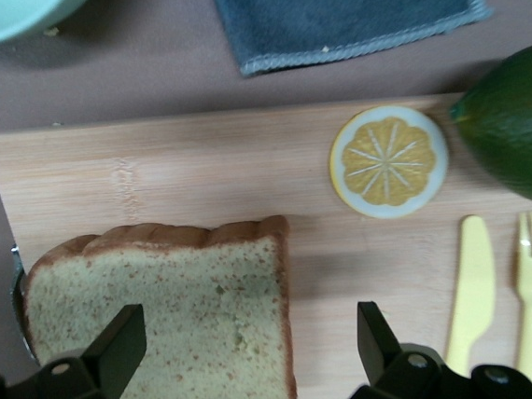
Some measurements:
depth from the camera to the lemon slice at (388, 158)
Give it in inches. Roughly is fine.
7 inches
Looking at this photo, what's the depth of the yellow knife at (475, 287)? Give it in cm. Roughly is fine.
20 centimetres
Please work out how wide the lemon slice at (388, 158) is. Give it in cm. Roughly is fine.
6 centimetres
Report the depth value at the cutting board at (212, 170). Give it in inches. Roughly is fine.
7 inches
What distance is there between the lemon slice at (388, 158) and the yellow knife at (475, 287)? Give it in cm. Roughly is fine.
9 centimetres
